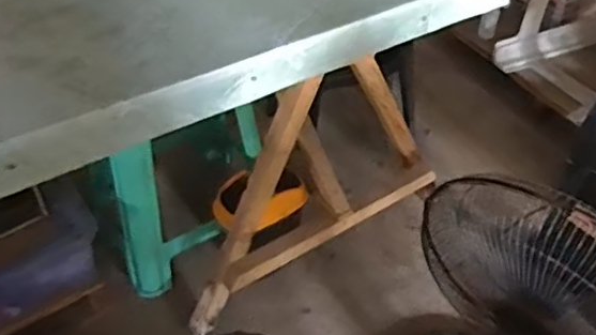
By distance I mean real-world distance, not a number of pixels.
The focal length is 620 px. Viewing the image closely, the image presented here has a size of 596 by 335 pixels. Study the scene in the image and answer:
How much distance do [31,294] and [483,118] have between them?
1346 millimetres

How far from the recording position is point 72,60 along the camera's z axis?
0.964 metres

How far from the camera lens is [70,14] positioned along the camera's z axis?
104.6 centimetres

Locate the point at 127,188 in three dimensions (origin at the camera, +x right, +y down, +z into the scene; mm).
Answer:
(-380, 44, 1469)

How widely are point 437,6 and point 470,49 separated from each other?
111.3cm

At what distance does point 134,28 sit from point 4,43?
7.52 inches

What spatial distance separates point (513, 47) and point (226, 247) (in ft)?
4.198

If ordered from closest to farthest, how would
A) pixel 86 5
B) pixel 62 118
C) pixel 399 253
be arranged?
pixel 62 118 < pixel 86 5 < pixel 399 253

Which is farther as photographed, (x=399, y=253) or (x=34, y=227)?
(x=399, y=253)

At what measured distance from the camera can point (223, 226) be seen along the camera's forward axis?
1.544 m

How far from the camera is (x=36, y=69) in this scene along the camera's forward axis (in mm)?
948

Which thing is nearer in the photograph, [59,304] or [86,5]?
[86,5]

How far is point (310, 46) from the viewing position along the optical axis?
103.3 cm

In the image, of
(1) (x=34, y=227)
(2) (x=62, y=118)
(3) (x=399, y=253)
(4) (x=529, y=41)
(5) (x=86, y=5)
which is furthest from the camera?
(4) (x=529, y=41)

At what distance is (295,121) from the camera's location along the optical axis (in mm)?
1269

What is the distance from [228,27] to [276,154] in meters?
0.365

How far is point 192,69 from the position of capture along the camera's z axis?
95.7cm

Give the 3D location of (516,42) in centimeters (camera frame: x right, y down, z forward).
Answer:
(78.7, -44.9, 211.6)

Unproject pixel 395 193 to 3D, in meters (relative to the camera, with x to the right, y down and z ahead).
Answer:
(0.264, 0.066, 1.630)

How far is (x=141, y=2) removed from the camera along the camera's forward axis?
107.3 centimetres

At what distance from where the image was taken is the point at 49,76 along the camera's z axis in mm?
938

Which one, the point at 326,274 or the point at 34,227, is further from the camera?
the point at 326,274

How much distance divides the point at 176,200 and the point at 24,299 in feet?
1.857
